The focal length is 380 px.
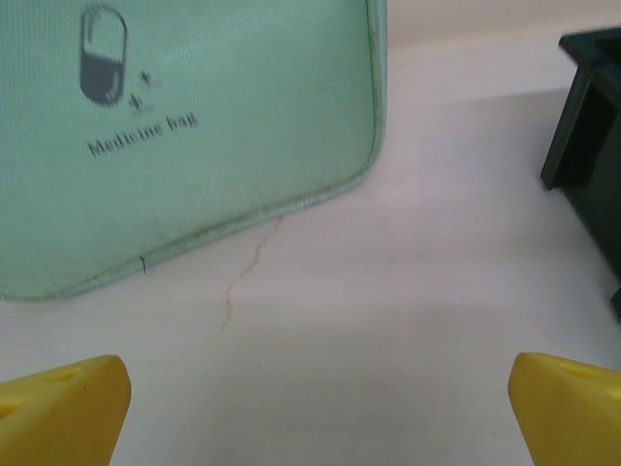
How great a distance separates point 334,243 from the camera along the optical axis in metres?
0.234

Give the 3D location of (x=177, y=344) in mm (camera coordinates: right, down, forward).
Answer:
(-72, 60, 205)

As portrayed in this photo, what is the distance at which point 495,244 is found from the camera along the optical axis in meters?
0.212

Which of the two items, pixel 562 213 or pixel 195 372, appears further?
pixel 562 213

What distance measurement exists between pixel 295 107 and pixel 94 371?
0.157 meters

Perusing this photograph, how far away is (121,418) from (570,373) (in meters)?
0.102

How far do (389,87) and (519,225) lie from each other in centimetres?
19.0

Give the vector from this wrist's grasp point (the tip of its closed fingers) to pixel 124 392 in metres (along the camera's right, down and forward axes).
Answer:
(-0.048, 0.005, 0.001)

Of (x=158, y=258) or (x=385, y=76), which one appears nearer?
(x=385, y=76)

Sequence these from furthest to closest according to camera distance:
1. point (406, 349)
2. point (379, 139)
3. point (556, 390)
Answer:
point (379, 139) > point (406, 349) > point (556, 390)

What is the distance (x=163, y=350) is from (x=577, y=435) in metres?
0.187

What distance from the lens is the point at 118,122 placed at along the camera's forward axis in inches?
7.14

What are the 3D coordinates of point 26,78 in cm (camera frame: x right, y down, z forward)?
(-12.0, -6.5, 15.9)

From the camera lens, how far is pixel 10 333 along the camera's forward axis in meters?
0.231

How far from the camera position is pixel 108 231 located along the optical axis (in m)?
0.215

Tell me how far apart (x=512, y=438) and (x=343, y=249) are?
123mm

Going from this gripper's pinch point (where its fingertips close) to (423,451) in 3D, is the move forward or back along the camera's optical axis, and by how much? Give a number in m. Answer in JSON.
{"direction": "forward", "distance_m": 0.058}

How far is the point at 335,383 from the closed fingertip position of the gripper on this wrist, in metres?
0.091

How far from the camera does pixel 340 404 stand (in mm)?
170

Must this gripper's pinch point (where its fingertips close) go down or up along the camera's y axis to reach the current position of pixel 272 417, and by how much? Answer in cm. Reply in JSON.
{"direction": "down", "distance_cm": 4.9}

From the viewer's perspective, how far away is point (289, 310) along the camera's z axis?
207 millimetres

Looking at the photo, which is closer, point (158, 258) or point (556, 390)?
point (556, 390)

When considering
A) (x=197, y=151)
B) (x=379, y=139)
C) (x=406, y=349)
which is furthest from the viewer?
(x=379, y=139)

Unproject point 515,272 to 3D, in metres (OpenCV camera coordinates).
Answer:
(0.107, 0.021, 0.199)

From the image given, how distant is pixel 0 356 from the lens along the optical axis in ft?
0.723

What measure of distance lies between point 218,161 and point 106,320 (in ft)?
0.382

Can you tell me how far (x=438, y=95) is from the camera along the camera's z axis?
0.326 meters
